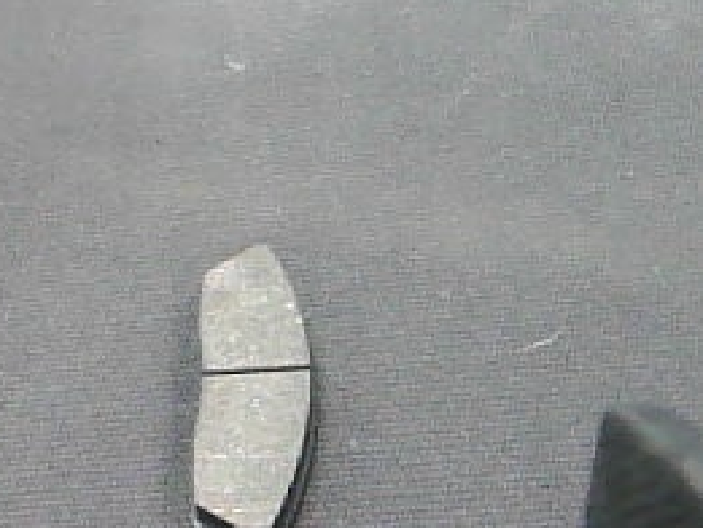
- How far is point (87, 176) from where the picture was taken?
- About 47.0cm.
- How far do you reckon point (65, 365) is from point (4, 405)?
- About 2.3cm.
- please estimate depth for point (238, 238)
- About 44.8cm.
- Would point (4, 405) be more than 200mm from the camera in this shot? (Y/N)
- Y.
